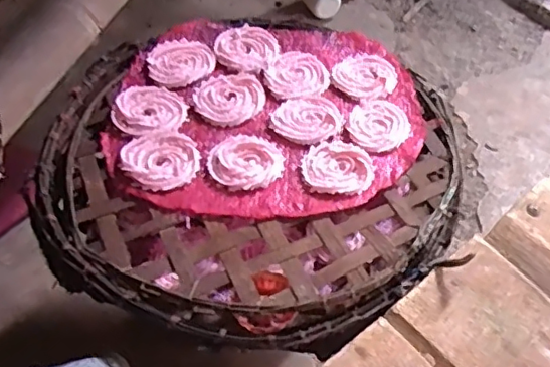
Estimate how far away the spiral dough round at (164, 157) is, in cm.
61.9
